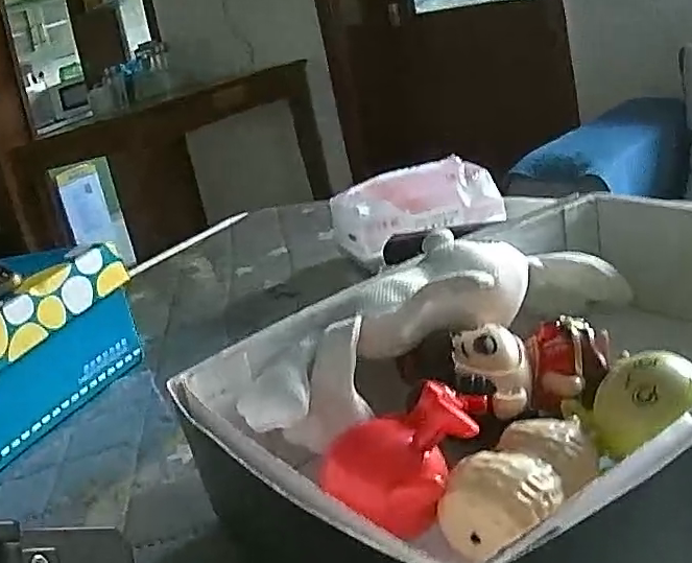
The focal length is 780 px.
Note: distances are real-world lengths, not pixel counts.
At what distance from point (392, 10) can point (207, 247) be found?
204.7 centimetres

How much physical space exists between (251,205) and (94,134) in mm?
763

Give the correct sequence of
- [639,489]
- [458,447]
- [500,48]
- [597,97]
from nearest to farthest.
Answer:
[639,489], [458,447], [597,97], [500,48]

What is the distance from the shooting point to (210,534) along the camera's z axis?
32.9 cm

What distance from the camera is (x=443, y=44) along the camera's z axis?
2499 millimetres

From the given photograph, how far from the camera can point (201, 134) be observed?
3007 mm

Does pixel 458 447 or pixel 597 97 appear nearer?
pixel 458 447

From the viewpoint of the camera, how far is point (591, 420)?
30.0 cm

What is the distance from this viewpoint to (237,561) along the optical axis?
306mm

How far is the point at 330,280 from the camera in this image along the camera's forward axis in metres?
0.61

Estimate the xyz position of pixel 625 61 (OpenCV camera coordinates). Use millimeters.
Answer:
(731, -623, 1958)

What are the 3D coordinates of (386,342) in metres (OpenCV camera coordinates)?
(0.017, 0.025, 0.326)

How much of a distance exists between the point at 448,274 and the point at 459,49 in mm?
2272

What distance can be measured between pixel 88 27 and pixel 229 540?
11.517 feet

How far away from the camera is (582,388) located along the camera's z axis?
0.31m

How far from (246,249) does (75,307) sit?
29.5 centimetres

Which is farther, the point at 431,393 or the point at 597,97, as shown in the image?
the point at 597,97

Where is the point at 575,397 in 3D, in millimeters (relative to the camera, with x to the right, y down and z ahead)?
(96, 48, 314)

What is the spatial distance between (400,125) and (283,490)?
2583mm

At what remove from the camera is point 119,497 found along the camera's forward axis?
37.7 centimetres

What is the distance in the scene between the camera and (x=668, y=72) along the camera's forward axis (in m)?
1.89

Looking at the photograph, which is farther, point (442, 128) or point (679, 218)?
point (442, 128)

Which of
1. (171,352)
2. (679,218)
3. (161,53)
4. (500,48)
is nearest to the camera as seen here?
(679,218)
